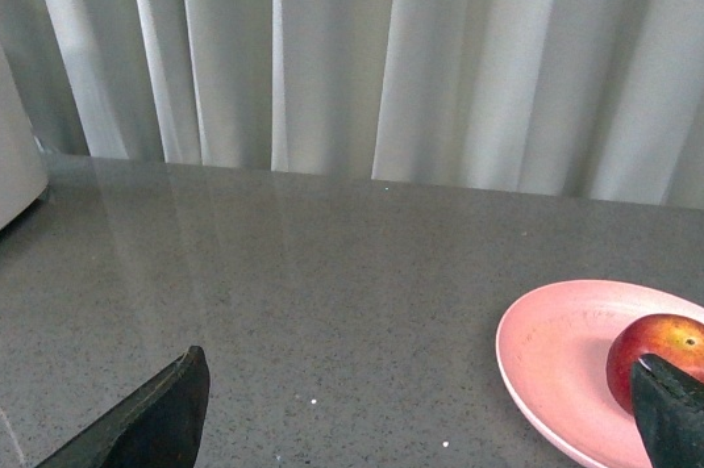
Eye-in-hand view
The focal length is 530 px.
Operator: Which side of the photo is the apple at pixel (678, 339) not on, right or left?
Robot: Left
Operator: If the photo were rotated a quarter turn clockwise, would the apple at pixel (678, 339) end up nearer the top or bottom?
Robot: Bottom
